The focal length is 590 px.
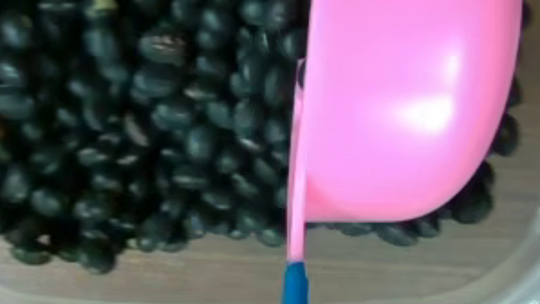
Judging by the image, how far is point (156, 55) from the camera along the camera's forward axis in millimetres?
140

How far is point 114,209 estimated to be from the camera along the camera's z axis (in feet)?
0.490

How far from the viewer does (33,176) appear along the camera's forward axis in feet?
0.475

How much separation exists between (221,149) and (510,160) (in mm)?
105

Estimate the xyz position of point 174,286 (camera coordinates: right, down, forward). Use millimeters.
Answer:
(-33, 47, 206)

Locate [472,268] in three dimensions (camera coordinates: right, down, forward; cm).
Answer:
(7.2, 4.2, 20.5)

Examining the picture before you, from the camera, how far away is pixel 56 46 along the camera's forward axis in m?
0.141

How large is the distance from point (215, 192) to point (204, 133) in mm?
17

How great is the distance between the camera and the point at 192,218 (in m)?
0.156

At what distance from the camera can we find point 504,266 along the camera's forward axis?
0.672 feet

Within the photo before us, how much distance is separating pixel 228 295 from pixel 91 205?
0.076m

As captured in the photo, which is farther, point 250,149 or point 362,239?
point 362,239

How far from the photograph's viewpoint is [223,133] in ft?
0.491

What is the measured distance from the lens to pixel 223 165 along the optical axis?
0.151 m

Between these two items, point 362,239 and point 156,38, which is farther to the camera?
point 362,239

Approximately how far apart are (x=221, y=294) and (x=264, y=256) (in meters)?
0.021

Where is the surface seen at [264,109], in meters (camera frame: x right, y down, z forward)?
(-0.001, -0.010, 0.143)

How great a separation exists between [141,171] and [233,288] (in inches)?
2.89

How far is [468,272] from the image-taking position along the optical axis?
20.5cm

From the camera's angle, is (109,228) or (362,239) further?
(362,239)
